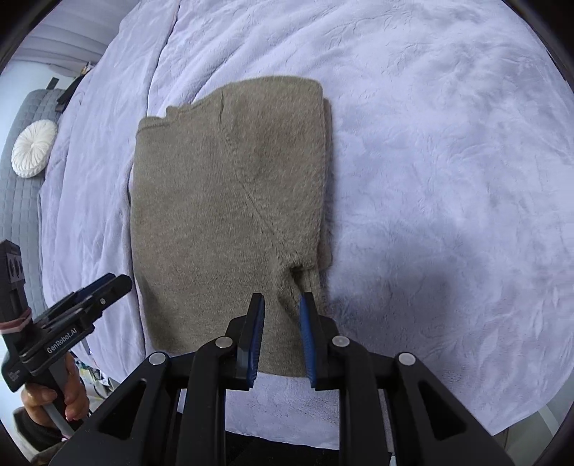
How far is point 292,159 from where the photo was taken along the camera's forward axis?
0.493 ft

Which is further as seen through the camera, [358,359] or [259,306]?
[259,306]

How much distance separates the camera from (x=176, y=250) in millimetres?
182

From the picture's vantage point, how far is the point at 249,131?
158 mm

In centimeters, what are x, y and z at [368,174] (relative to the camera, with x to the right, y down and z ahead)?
(6.7, -5.4, 15.7)

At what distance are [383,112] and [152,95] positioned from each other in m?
0.37

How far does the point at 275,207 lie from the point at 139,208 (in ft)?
0.51

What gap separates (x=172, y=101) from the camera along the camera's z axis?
23.9 cm

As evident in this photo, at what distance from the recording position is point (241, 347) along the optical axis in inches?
2.84

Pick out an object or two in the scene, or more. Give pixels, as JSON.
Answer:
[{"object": "round white cushion", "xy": [34, 148]}]

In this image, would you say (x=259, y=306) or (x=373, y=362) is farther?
(x=259, y=306)

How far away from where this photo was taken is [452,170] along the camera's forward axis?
12.9 centimetres

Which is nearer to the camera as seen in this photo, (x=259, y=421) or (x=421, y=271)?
(x=421, y=271)

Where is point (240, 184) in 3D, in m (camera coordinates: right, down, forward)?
(-0.032, -0.046, 0.165)

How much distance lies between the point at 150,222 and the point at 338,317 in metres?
0.20

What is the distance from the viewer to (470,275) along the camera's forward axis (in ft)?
0.39

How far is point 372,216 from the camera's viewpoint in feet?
0.51

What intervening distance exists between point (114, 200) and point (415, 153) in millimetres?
402
